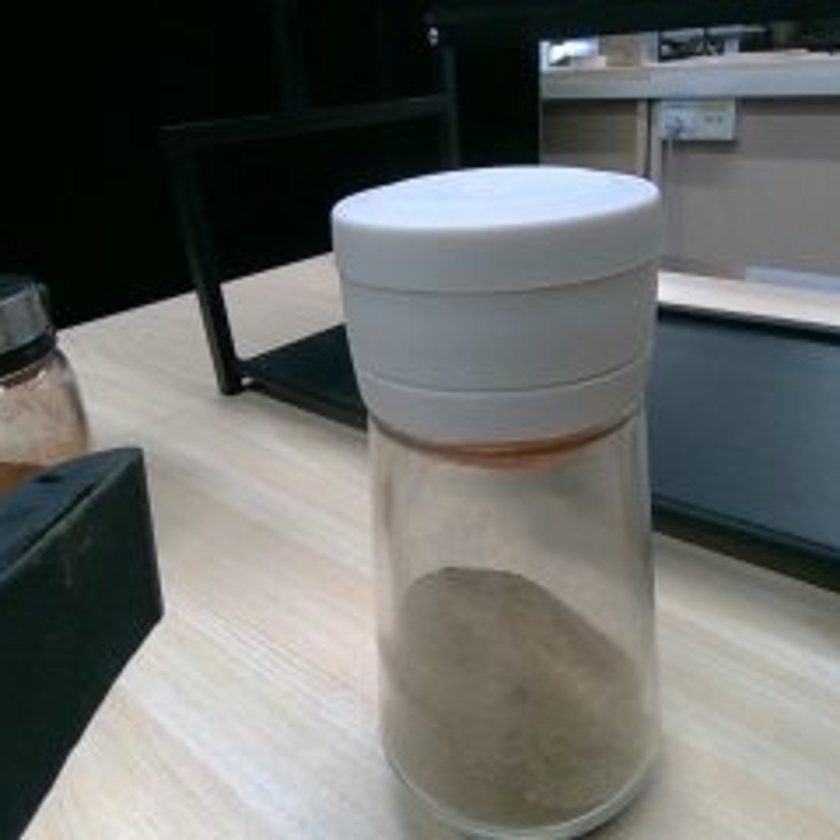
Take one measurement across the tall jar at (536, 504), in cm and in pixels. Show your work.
Real span ≈ 5.6 cm
Edges: (372, 504), (649, 504)
Span in the image = 649 − 372 = 277 px
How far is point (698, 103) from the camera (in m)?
1.58
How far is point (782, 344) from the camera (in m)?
0.43
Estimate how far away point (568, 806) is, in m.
0.17
